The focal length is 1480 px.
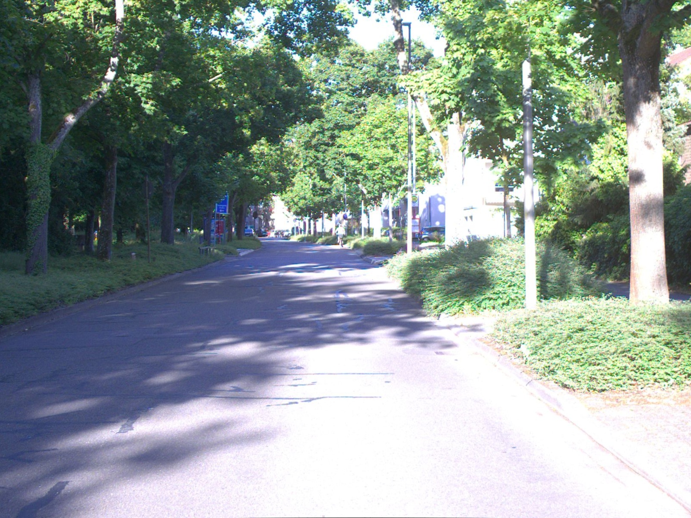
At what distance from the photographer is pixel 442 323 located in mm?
23775

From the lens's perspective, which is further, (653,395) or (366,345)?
(366,345)

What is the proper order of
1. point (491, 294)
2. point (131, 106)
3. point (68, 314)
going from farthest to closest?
point (131, 106)
point (68, 314)
point (491, 294)

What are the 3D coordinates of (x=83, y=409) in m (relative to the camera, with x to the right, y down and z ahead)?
(-2.32, 1.32, 13.10)

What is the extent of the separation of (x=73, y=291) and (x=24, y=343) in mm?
9139

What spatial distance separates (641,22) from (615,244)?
23.2 metres

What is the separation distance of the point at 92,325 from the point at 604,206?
21670 mm

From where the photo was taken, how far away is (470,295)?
2517cm

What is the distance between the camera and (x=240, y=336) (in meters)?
20.3

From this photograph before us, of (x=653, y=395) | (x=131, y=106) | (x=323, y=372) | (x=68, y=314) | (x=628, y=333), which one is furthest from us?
(x=131, y=106)

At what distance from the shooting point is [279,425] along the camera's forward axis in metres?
11.8

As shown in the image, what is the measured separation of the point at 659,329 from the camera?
13850mm

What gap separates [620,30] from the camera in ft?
55.4

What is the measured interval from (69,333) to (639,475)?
1408cm

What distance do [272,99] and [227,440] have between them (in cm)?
4977

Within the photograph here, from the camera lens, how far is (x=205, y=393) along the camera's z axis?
1408 centimetres

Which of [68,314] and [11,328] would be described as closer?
[11,328]

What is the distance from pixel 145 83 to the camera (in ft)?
146

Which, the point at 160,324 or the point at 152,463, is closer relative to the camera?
the point at 152,463

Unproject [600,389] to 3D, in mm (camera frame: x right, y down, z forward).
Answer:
(2257, 1149, 13093)

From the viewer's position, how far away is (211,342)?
770 inches

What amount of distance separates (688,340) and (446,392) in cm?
236

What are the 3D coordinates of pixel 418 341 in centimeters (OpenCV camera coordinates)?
(101, 113, 2049)
